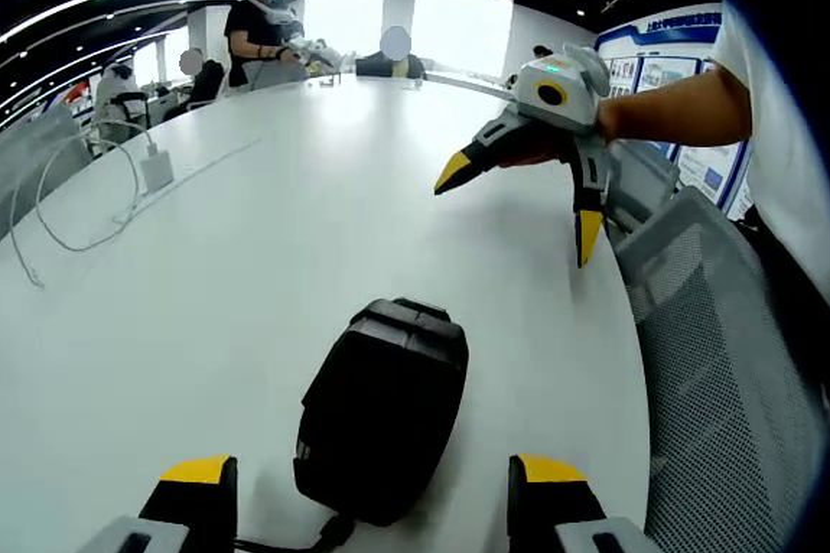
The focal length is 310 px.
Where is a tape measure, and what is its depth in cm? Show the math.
Position in the image: (381, 406)
Opposite edges: (312, 383), (451, 433)
Apparent span = √((451 − 312)² + (433 − 383)²) = 148 px
True span ≈ 4.3 cm
Distance from the camera = focal length × true span ÷ apparent span = 310 × 4.3 ÷ 148 = 9.0 cm
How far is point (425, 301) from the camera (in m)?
0.220
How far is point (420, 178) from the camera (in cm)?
36.3
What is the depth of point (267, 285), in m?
0.219
